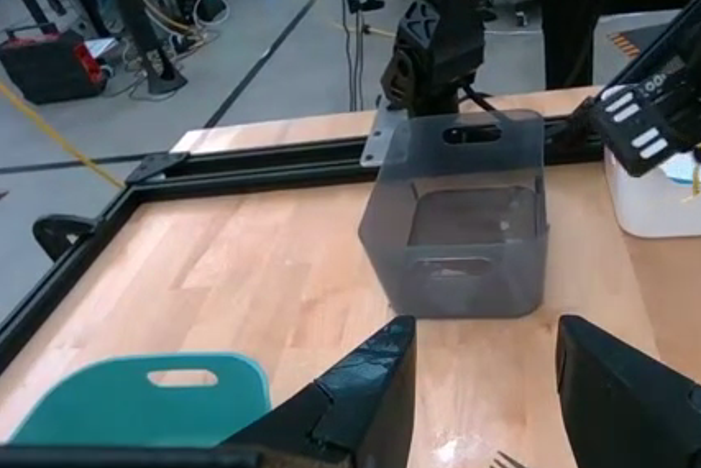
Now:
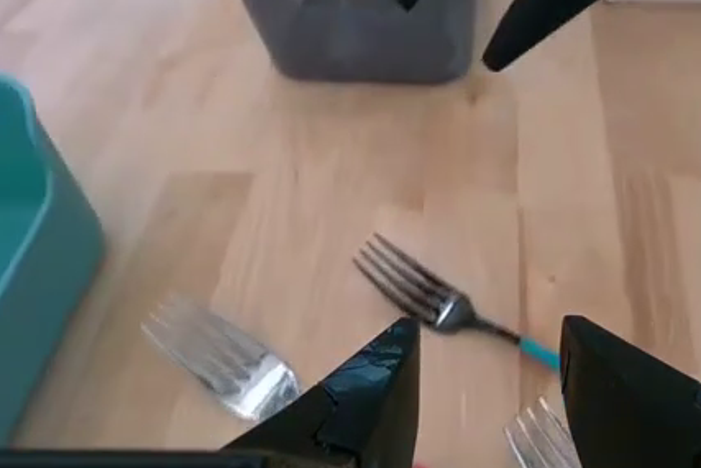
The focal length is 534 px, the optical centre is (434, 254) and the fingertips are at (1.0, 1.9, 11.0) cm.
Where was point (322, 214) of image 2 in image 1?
[451, 433]
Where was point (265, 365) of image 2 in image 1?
out of view
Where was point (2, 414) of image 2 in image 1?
out of view
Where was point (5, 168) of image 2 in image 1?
[231, 410]
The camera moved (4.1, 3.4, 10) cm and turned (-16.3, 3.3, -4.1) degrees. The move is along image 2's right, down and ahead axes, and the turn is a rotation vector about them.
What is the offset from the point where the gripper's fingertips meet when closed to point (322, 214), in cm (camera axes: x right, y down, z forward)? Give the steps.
In image 1: (451, 433)
Lens distortion: small
Without the rotation = (451, 433) rotated by (16.3, -3.3, 4.1) degrees = (413, 275)
Parallax in x = 413 - 322 = 91 px
Pixels from centre = 413 - 434 = -21 px
Depth = (focal length * move right - pixels from centre * move ahead) / parallax = (534 * 4.1 - (-21) * 10) / 91 = (2189.4 - (-210)) / 91 = 2399.4 / 91 = 26.4 cm
Right of the camera = (x - centre x) * depth / focal length = (322 - 434) * 26.4 / 534 = -5.5 cm
Down from the camera = (y - centre y) * depth / focal length = (214 - 254) * 26.4 / 534 = -2.0 cm
From the fingertips = (right, down, depth) - fingertips = (-5.5, -2.0, 26.4) - (1.0, 1.9, 11.0) = (-6.5, -3.9, 15.4) cm
Between the fingers? no
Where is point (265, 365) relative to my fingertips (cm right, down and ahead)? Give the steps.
In image 1: out of view, so can't triangulate
Depth by eye ≈ 22.7 cm
Right of the camera = (x - centre x) * depth / focal length = (265 - 434) * 22.7 / 534 = -7.2 cm
Down from the camera = (y - centre y) * depth / focal length = (365 - 254) * 22.7 / 534 = 4.7 cm
From the fingertips = (right, down, depth) - fingertips = (-7.2, 4.7, 22.7) - (1.0, 1.9, 11.0) = (-8.2, 2.8, 11.7) cm
Between the fingers? no
